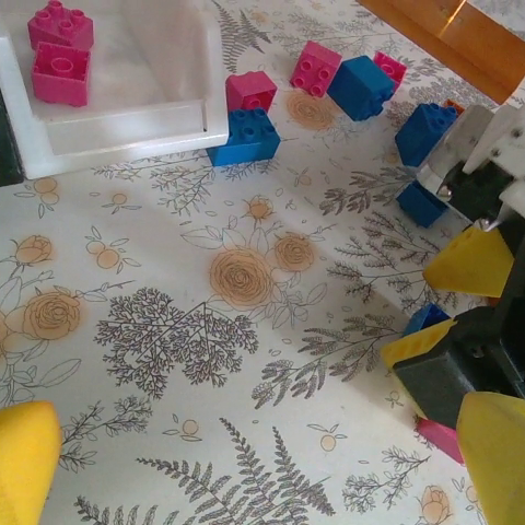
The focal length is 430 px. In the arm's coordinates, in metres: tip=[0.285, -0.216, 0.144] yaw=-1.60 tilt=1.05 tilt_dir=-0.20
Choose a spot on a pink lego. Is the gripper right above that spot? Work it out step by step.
Pink lego: at (440, 435)
Spot straight below the gripper: (180, 479)
Offset right in the image ≈ 0.139 m
Offset up in the image ≈ 0.024 m
Image right, in the arm's axes = (cos(yaw), sin(yaw)) = (cos(-1.60), sin(-1.60)) = (-0.029, -1.000)
Image up, in the arm's axes = (-sin(yaw), cos(yaw)) = (1.000, -0.029)
Move = offset right × image right + offset up × image up = 0.139 × (-0.029, -1.000) + 0.024 × (1.000, -0.029) = (0.020, -0.140) m
Target = tip + move = (0.285, -0.216) + (0.020, -0.140) = (0.305, -0.356) m
Length of the move = √(0.020² + (-0.140)²) = 0.141 m
Lined up (within 0.02 m)? 0.141 ≥ 0.02, so no
